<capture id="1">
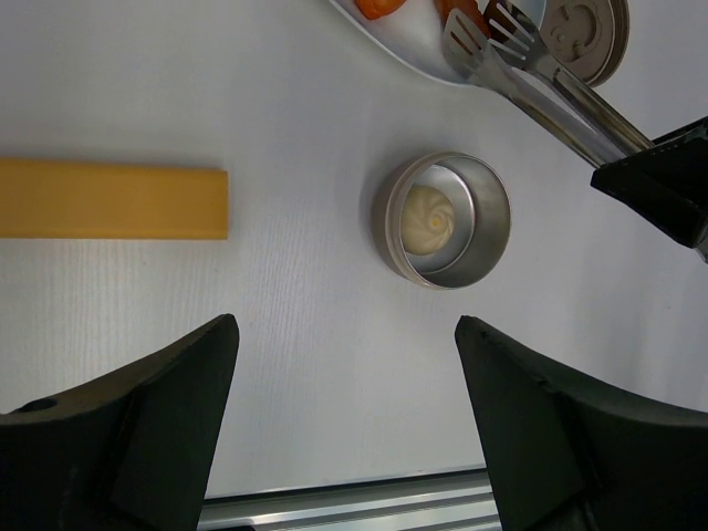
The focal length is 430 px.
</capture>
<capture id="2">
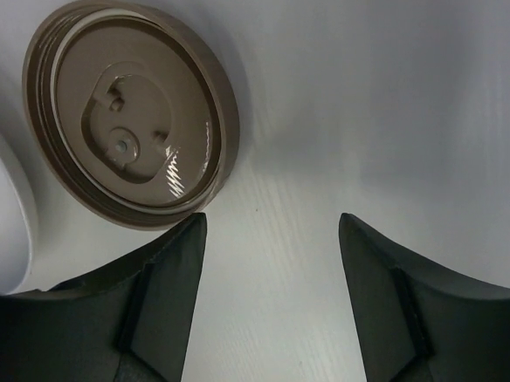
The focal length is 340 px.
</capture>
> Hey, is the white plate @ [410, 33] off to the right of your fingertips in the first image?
yes
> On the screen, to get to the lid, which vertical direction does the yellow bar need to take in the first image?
up
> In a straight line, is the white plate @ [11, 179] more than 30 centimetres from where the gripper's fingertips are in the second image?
no
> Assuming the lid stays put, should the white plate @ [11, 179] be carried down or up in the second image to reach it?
up
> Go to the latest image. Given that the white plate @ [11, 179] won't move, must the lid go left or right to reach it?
left
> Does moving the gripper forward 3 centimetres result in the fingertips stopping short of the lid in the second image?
yes
